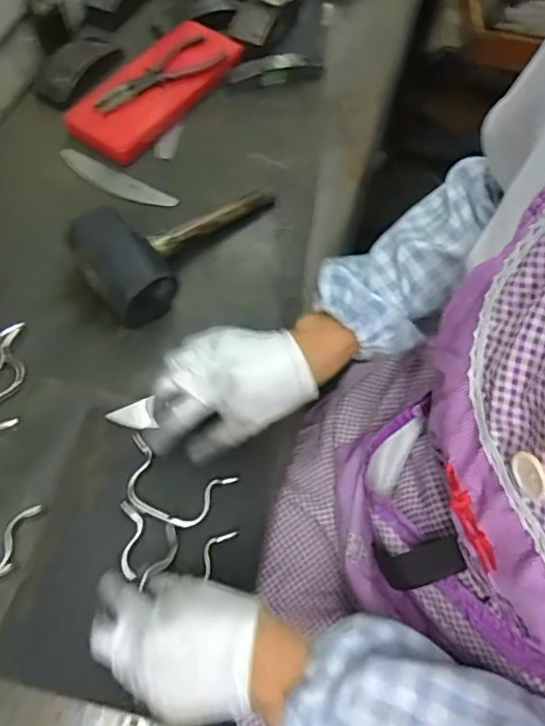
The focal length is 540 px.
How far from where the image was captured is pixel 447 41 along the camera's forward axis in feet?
3.890

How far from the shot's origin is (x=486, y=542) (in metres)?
0.297

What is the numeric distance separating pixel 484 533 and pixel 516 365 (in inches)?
3.72

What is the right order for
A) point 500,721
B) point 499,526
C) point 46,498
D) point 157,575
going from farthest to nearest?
1. point 46,498
2. point 157,575
3. point 500,721
4. point 499,526

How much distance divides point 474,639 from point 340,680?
125 millimetres

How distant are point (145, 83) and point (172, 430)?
45.1cm

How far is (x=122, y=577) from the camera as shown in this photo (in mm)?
431

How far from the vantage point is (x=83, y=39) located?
67.9cm

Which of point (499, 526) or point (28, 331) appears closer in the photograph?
point (499, 526)

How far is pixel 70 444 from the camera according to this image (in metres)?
0.502

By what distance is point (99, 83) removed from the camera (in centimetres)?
66.1

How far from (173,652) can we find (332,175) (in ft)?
1.721

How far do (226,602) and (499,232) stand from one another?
29.3cm

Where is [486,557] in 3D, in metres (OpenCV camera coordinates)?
(0.108, 0.095, 0.299)

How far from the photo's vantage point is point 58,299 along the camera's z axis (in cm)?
56.5

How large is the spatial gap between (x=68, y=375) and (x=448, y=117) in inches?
64.34

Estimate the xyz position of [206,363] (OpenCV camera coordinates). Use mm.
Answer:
(-52, -2, 430)

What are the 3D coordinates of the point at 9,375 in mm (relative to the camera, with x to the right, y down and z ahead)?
(-249, 9, 516)

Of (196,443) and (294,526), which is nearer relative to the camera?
(196,443)

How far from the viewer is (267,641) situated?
1.213 ft

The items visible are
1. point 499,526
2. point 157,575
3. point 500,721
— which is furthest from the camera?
point 157,575

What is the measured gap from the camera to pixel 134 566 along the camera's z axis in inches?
17.85

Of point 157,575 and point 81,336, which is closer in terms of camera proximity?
point 157,575
